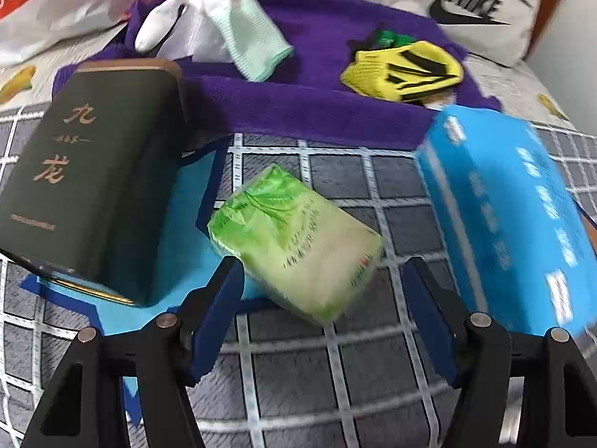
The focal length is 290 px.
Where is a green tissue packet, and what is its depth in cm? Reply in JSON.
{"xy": [310, 254], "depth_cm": 12.0}
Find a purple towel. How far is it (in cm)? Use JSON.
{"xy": [305, 101], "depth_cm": 17.5}
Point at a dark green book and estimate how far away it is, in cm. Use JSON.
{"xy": [79, 211], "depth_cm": 8.2}
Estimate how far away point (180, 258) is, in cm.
13.9
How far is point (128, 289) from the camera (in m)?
0.100
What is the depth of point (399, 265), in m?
0.164
